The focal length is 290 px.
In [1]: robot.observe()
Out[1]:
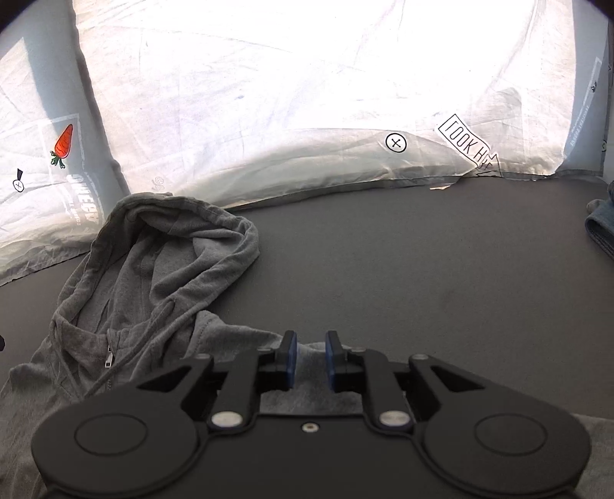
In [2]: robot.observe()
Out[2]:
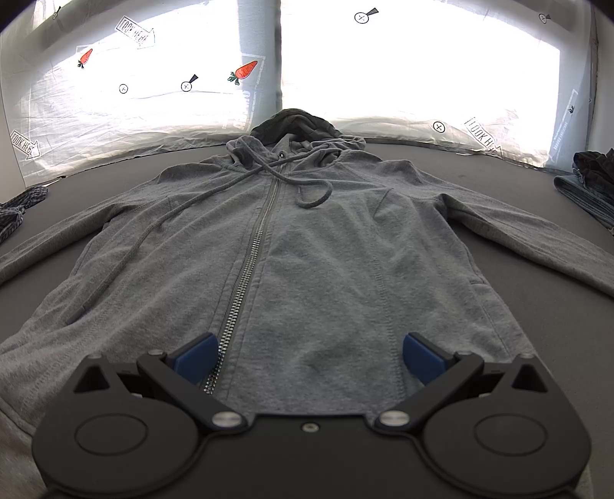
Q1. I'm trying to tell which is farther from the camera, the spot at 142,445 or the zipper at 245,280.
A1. the zipper at 245,280

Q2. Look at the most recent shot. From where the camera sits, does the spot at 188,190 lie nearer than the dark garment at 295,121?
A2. yes

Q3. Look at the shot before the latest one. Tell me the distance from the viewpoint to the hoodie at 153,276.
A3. 25.6 cm

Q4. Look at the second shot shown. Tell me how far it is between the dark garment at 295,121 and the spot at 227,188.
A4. 26.2 cm

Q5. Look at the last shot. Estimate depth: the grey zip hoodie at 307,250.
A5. 21.9 cm

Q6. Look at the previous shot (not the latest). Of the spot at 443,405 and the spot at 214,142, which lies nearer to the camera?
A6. the spot at 443,405

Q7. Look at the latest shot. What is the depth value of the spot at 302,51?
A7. 46.2 cm

